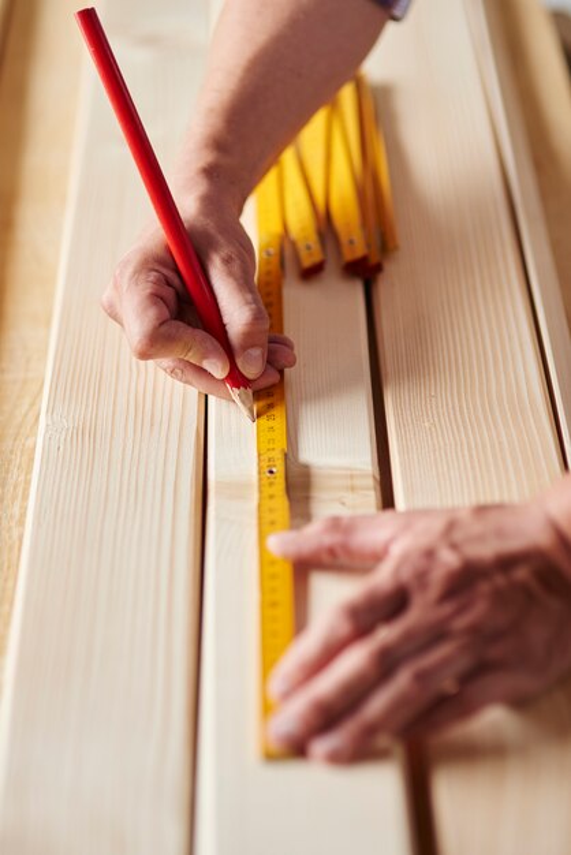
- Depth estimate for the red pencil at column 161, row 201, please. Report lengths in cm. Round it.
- 65 centimetres.
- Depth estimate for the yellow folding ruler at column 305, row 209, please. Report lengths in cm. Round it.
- 77 centimetres.
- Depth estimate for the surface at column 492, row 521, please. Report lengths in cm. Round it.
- 59 centimetres.
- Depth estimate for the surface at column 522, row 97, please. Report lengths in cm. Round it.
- 87 centimetres.
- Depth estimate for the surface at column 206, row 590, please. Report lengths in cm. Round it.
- 62 centimetres.
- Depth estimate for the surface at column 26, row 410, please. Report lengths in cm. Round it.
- 72 centimetres.
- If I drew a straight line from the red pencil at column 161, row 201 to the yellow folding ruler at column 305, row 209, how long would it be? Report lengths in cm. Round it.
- 14 centimetres.
